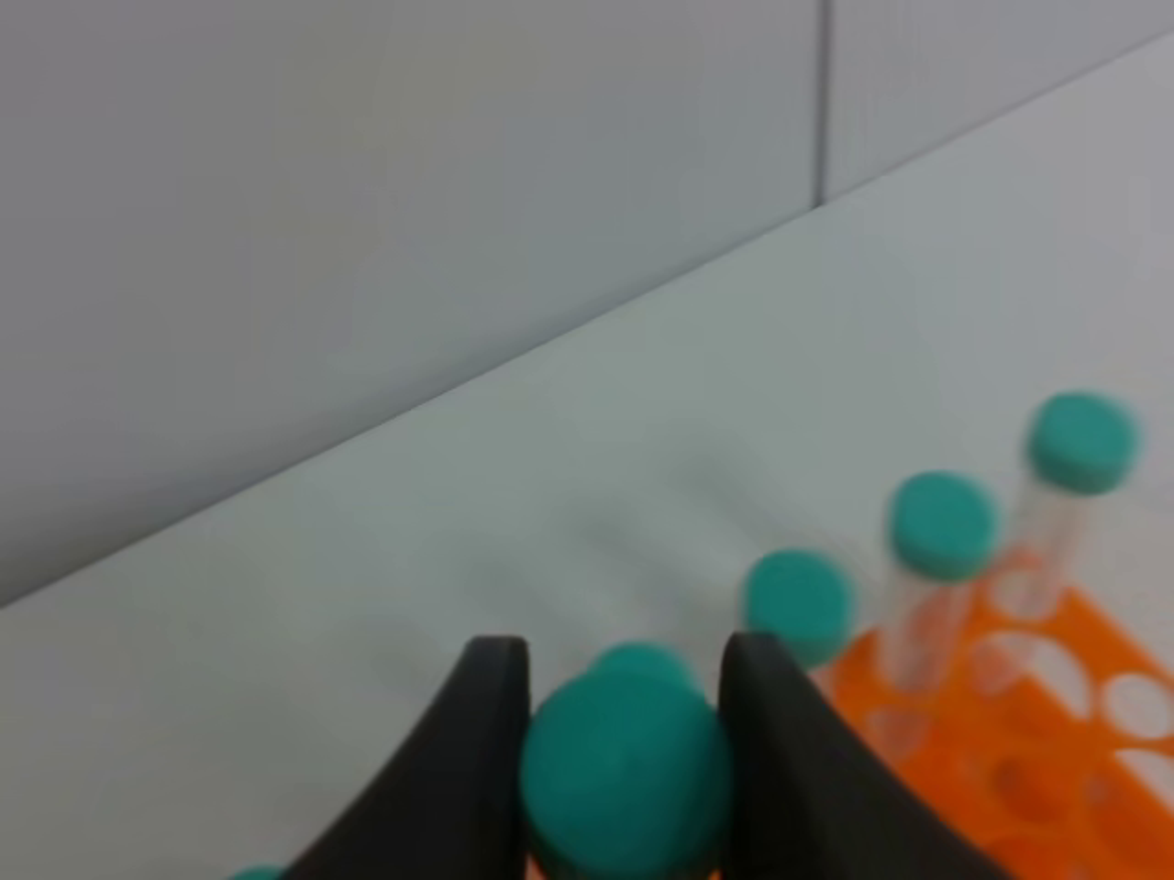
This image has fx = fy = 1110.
Q1. Which way should the test tube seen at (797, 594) be pushed to move it toward the nearest side edge of the photo, left or right?
A1. right

Q2. Reading the photo right to left like a line of Arabic text, do you come to the cap seen at (943, 517) before or after the photo's centre?
A2. before

Q3. If you counted objects on each side of the photo's vertical midline, which side's count, left or right, would leave out the test tube?
A3. left

